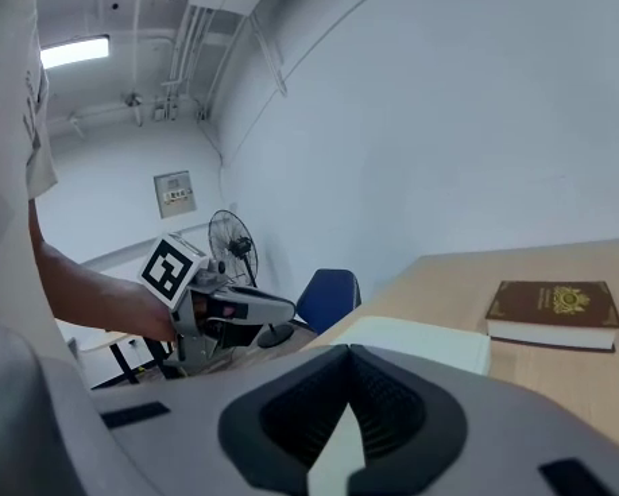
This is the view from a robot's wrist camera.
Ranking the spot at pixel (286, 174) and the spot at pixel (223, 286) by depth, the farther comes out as the spot at pixel (286, 174).
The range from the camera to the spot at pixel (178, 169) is 8 feet.
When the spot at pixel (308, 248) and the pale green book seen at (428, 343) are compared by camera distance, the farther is the spot at pixel (308, 248).
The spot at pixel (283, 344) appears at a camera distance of 7 feet.
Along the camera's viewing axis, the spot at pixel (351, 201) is 4 feet out.
